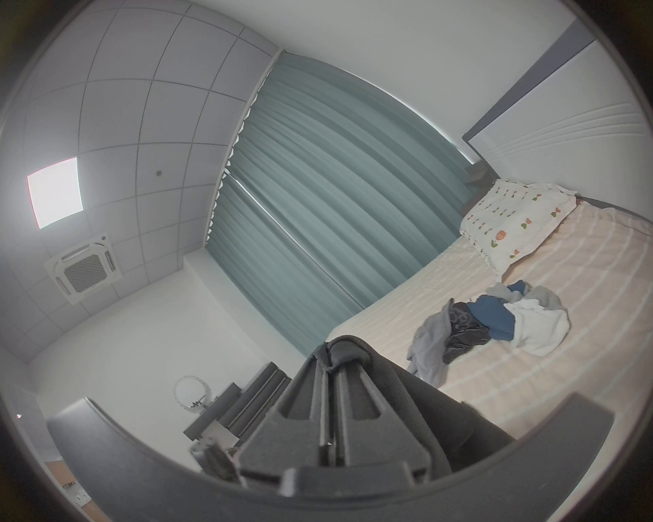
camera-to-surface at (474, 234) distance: 2.4 feet
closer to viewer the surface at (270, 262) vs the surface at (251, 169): the surface at (251, 169)
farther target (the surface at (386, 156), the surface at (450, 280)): the surface at (386, 156)
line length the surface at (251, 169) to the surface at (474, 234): 7.4 feet
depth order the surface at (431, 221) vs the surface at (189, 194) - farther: the surface at (189, 194)
